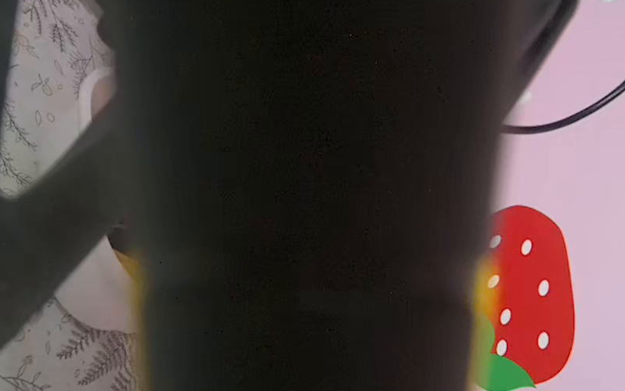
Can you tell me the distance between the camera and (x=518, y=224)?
0.605 m

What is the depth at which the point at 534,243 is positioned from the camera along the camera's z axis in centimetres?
59.1

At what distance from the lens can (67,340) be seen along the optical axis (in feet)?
1.007

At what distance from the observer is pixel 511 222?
0.609m

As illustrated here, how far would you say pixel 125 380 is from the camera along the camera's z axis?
0.332 m

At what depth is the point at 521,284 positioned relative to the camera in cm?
58.4

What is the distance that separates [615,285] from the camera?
0.543 meters

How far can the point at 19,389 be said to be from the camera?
0.879 ft

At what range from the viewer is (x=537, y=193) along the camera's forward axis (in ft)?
1.986
